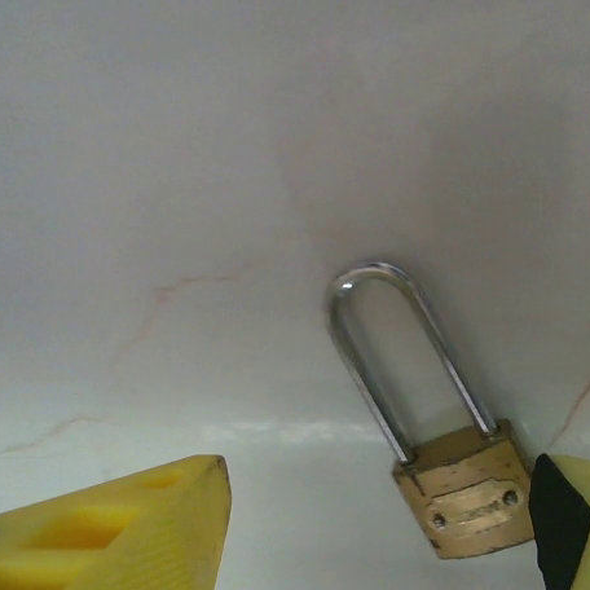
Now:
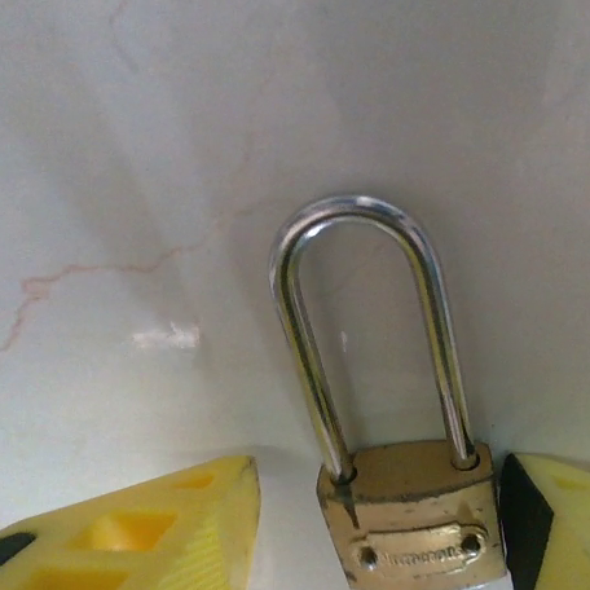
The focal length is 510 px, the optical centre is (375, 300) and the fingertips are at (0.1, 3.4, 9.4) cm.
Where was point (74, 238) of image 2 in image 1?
[187, 259]
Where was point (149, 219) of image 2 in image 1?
[236, 243]
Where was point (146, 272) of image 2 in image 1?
[234, 280]
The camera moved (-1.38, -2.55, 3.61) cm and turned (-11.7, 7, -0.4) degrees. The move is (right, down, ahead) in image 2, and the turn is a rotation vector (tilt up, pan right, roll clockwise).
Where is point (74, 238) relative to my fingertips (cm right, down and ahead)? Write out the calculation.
Match in image 1: (187, 259)
Lens distortion: small
Corrected for the turn = (187, 259) rotated by (11.7, -7, 0.4) degrees = (104, 144)
Disparity in y = 144 - 238 = -94 px
Pixels from centre = 144 - 300 = -156 px
Depth = (focal length * move down - pixels from centre * move ahead) / disparity = (510 * (-2.55) - (-156) * 3.61) / (-94) = (-1300.5 - (-563.16)) / (-94) = -737.34 / (-94) = 7.8 cm
Right of the camera = (x - centre x) * depth / focal length = (74 - 375) * 7.8 / 510 = -4.6 cm
Down from the camera = (y - centre y) * depth / focal length = (238 - 300) * 7.8 / 510 = -0.9 cm
Offset = (right, down, depth) - fingertips = (-4.6, -0.9, 7.8) - (0.1, 3.4, 9.4) = (-4.7, -4.3, -1.6) cm
If I closed now, would that point be between the fingertips? no
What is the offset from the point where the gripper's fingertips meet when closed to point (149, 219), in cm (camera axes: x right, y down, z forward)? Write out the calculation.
Match in image 1: (236, 243)
Lens distortion: small
Corrected for the turn = (236, 243) rotated by (11.7, -7, 0.4) degrees = (159, 127)
Disparity in y = 127 - 219 = -92 px
Pixels from centre = 127 - 300 = -173 px
Depth = (focal length * move down - pixels from centre * move ahead) / disparity = (510 * (-2.55) - (-173) * 3.61) / (-92) = (-1300.5 - (-624.53)) / (-92) = -675.97 / (-92) = 7.3 cm
Right of the camera = (x - centre x) * depth / focal length = (149 - 375) * 7.3 / 510 = -3.2 cm
Down from the camera = (y - centre y) * depth / focal length = (219 - 300) * 7.3 / 510 = -1.2 cm
Offset = (right, down, depth) - fingertips = (-3.2, -1.2, 7.3) - (0.1, 3.4, 9.4) = (-3.3, -4.6, -2.1) cm
If I closed now, would that point be between the fingertips? no
